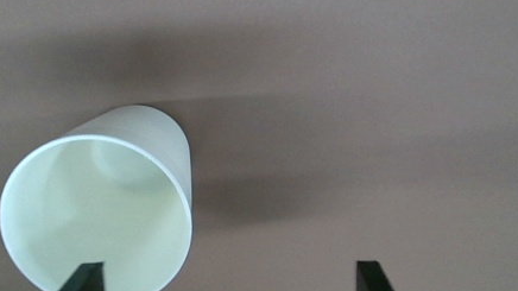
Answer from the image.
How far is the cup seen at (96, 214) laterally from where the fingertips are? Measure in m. Left by 0.068 meters
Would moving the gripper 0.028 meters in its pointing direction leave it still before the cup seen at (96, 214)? Yes
